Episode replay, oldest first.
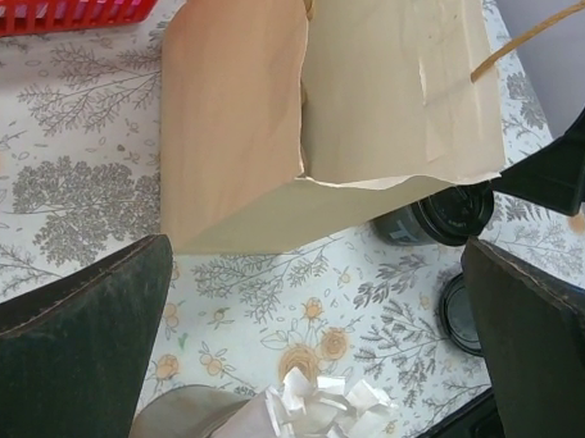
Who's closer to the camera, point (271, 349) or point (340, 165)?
point (340, 165)
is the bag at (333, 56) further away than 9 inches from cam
yes
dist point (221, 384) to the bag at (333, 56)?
11.2 inches
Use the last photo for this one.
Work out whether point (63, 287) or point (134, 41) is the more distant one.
point (134, 41)
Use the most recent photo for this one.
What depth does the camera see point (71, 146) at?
16.5 inches
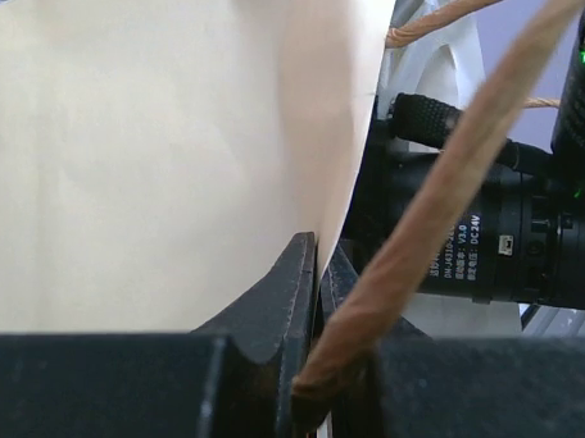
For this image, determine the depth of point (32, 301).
7.9 inches
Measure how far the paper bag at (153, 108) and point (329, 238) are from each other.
4.0 inches
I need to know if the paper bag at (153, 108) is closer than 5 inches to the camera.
no
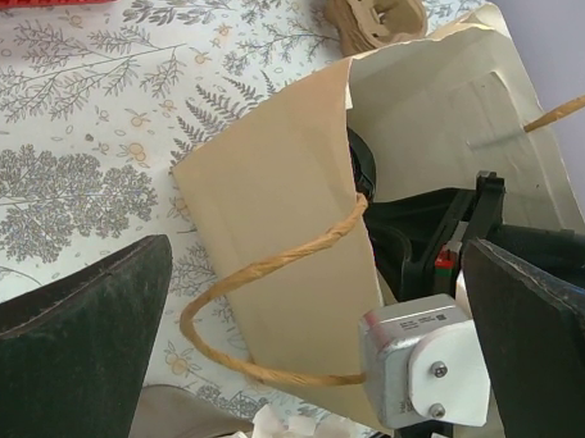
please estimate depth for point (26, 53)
15.7 inches
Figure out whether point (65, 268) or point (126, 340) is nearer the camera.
point (126, 340)
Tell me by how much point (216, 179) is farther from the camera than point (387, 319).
7.2 inches
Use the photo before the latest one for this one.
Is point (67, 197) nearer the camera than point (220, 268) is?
no
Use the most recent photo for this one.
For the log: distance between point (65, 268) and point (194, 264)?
3.9 inches
